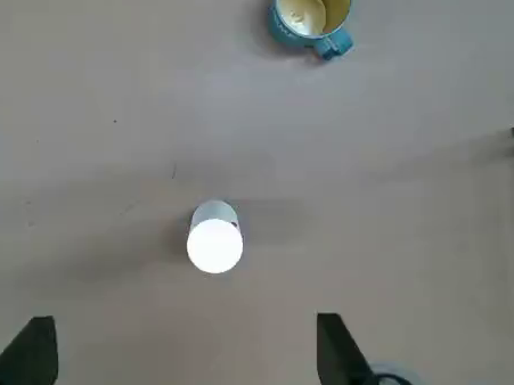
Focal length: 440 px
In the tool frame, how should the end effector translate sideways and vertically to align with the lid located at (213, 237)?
Right 0.6 cm; down 5.2 cm
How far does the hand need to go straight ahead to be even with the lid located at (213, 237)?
About 27.9 cm
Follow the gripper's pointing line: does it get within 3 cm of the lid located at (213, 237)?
No
